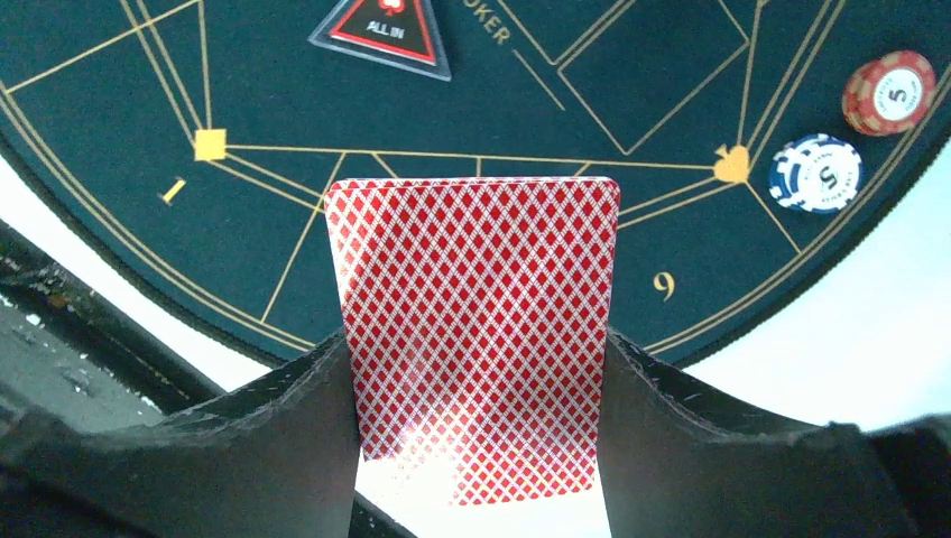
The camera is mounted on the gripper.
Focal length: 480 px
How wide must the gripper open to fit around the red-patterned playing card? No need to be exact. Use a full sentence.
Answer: Width-wise, the red-patterned playing card comes in at 6 cm.
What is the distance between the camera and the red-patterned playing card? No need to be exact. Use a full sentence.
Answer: Measured from the camera, the red-patterned playing card is 11 cm away.
